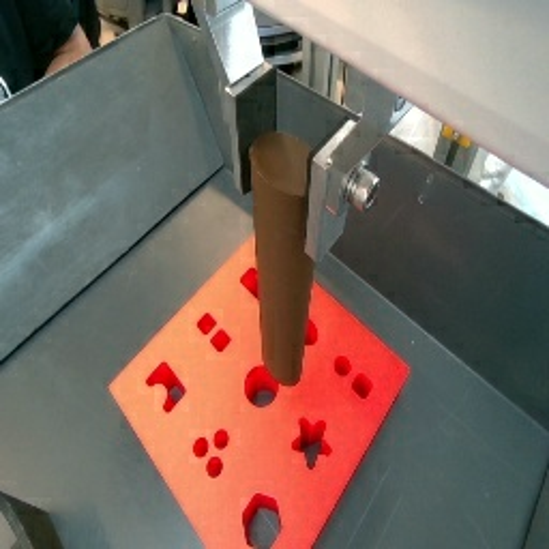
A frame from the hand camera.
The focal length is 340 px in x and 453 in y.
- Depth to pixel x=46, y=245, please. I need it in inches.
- 17.8 inches
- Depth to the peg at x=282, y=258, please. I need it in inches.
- 6.1 inches
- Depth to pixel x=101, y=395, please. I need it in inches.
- 15.8 inches
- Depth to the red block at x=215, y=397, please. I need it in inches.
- 13.6 inches
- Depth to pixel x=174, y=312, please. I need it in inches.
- 17.8 inches
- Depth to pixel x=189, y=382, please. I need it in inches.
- 14.0 inches
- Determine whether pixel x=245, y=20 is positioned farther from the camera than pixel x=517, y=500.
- No
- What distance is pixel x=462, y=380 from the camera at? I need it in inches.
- 15.5 inches
